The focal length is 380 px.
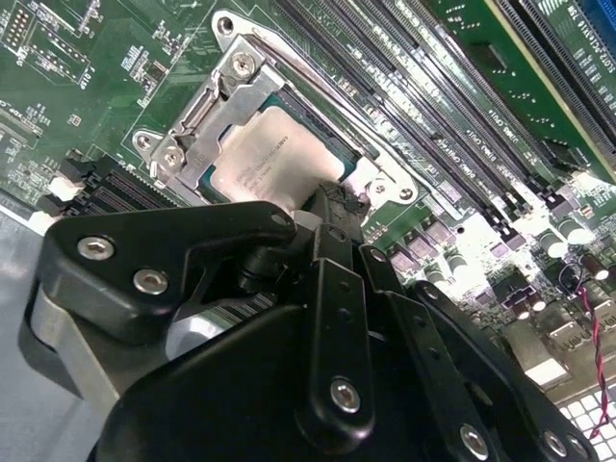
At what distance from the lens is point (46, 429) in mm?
125

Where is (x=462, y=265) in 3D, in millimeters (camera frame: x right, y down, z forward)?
(70, 16, 170)

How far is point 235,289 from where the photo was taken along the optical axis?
0.347 feet

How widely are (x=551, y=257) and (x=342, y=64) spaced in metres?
0.130

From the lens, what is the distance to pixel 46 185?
6.49 inches

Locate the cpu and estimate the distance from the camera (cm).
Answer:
[270,159], 14.7 cm

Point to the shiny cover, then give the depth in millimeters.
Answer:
(226, 101), 137 millimeters

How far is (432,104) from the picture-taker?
14.0 cm

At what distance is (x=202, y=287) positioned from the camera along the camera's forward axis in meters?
0.097

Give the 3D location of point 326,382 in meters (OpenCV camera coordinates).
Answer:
(0.003, 0.025, 0.063)

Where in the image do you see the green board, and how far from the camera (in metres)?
(78,78), 0.141 metres

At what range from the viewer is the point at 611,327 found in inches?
6.92

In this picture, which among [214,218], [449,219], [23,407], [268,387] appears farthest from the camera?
[449,219]

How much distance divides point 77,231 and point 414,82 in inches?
4.62

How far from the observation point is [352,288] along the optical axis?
93mm

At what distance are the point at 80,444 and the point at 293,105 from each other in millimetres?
138

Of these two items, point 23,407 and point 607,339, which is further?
point 607,339

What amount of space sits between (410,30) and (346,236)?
0.239 ft

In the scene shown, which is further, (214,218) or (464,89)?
(464,89)

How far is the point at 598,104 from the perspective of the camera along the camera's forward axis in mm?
130
